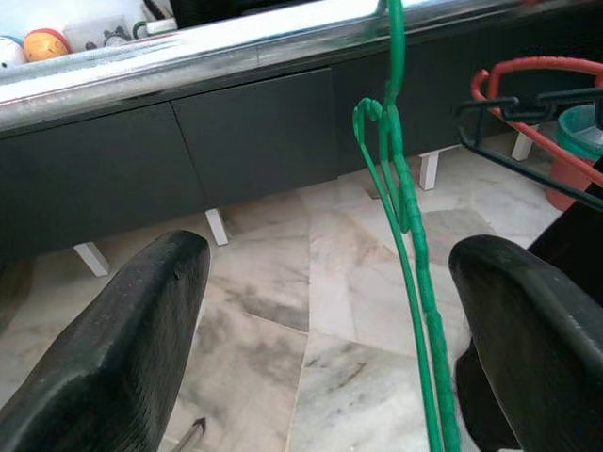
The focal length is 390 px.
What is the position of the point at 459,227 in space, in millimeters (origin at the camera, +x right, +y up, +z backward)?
(473, -6, -1160)

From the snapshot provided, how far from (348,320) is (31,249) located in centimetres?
81.3

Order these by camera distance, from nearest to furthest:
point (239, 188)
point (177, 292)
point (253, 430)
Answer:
point (177, 292)
point (253, 430)
point (239, 188)

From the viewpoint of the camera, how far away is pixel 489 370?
85 mm

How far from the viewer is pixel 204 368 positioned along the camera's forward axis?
0.91 m

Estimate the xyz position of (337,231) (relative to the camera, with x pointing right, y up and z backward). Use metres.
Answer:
(0.106, -0.018, -1.204)

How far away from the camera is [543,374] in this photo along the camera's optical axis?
2.61 inches

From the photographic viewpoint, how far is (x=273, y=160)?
964 millimetres

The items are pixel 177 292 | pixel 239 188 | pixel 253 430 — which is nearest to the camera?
pixel 177 292

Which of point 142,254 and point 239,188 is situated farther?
point 239,188

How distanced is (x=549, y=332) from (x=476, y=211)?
4.097ft

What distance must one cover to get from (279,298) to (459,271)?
0.97 metres

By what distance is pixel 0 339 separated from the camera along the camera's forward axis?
104.7 cm

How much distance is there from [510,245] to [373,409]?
2.713ft

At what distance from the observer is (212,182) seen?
96.0 cm

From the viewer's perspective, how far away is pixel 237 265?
1.15 m

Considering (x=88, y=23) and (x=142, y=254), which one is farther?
(x=88, y=23)

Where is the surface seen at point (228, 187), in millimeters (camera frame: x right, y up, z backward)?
(-194, 97, -984)

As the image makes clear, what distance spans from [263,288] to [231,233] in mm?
266

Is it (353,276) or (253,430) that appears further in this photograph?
(353,276)

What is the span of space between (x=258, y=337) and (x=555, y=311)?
37.31 inches

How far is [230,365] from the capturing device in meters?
0.91

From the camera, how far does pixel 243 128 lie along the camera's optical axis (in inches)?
34.81
